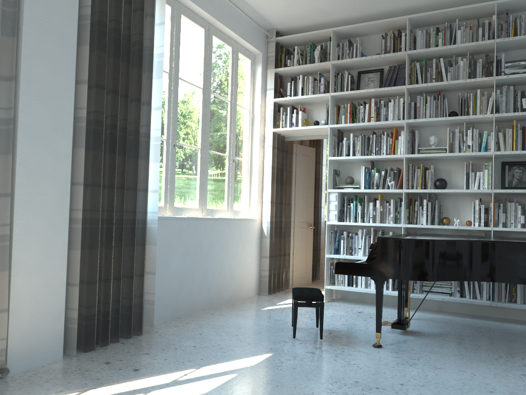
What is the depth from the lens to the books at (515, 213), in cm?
449.2
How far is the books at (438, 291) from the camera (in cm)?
479.0
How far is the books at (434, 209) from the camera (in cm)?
483.7
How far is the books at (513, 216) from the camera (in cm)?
450.3
